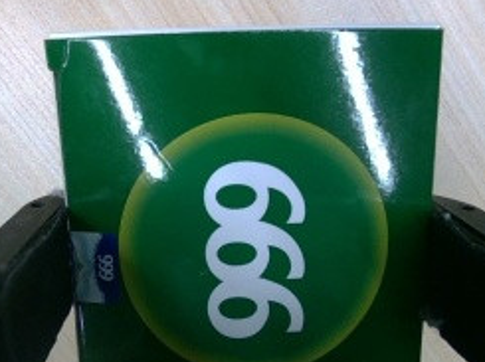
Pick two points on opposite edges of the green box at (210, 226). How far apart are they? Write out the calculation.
Physical span ≈ 7.0 cm
Opposite edges: (71, 229), (425, 223)
Span in pixels = sqrt((425 - 71)^2 + (229 - 223)^2) = 354 px
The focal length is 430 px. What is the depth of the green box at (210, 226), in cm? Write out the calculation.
Distance from the camera = focal length * physical span / span in pixels = 430 * 7.0 / 354 = 8.5 cm
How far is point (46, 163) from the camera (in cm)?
15.9
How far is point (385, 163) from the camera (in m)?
0.081
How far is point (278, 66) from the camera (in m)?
0.077
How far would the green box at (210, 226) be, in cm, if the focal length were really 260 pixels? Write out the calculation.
Distance from the camera = focal length * physical span / span in pixels = 260 * 7.0 / 354 = 5.1 cm
